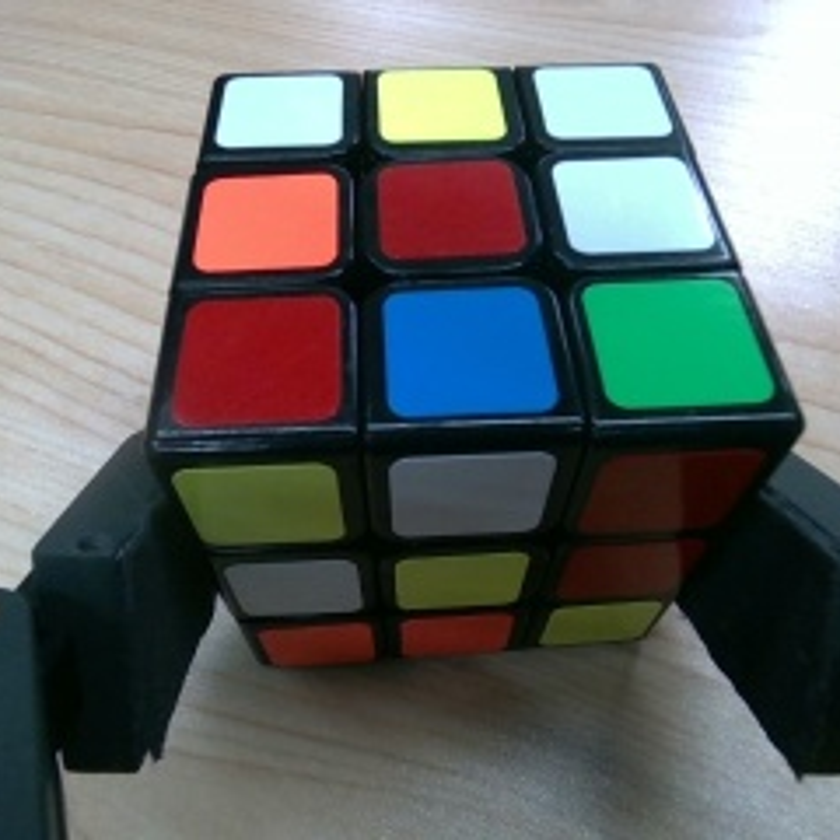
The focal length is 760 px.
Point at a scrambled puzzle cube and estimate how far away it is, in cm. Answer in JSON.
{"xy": [477, 418], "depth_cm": 6.0}
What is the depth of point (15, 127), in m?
0.188
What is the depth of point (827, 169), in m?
0.169
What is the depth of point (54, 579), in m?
0.064
